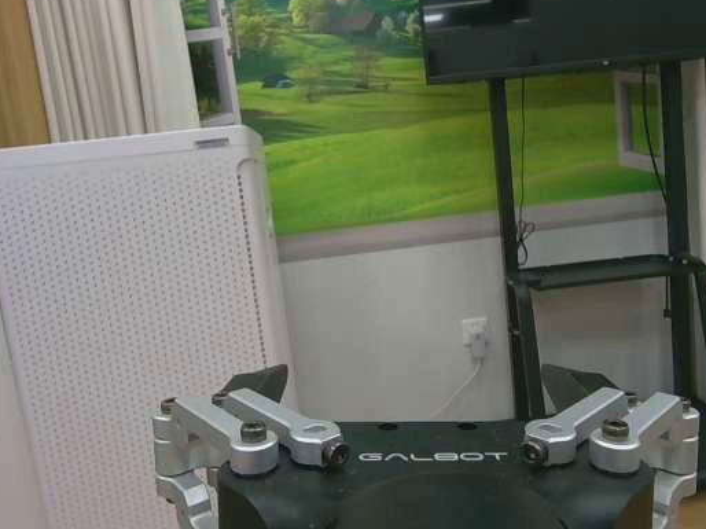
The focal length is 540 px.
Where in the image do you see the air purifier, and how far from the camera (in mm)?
(127, 327), 1199 mm

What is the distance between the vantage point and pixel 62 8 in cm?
146.2

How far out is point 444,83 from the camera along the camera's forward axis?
142.6 centimetres

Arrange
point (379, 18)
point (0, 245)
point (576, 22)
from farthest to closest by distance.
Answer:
point (379, 18)
point (576, 22)
point (0, 245)

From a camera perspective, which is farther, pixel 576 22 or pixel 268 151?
pixel 268 151

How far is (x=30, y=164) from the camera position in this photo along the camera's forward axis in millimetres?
1142

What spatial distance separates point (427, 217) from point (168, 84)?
33.22 inches

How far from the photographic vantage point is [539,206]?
171.2cm

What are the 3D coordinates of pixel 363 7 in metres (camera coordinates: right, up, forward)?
(0.031, 0.775, 1.612)

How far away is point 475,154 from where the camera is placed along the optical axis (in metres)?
1.684

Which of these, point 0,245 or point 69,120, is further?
point 69,120

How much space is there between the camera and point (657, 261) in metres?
1.558

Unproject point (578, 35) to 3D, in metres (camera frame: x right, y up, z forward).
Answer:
(0.601, 0.612, 1.389)

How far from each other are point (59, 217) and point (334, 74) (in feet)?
2.876

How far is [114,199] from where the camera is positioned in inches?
45.51

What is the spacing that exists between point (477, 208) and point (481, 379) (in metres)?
0.575

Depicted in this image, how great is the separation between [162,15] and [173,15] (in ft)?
0.111

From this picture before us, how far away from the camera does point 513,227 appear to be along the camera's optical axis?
1.593 metres
